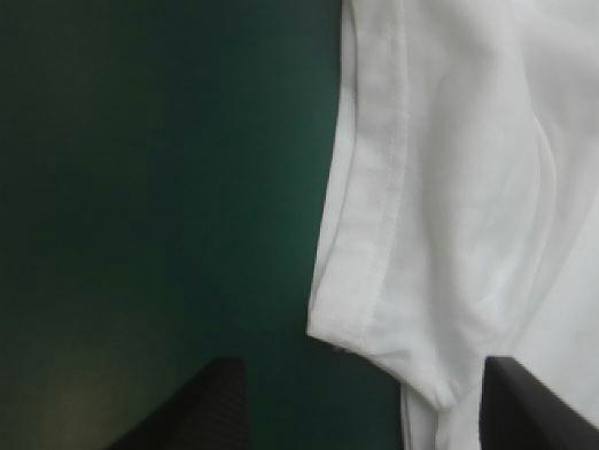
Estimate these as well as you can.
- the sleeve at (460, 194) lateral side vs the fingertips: right
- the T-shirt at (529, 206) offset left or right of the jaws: 2.6 inches to the right
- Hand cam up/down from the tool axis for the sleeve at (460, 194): up
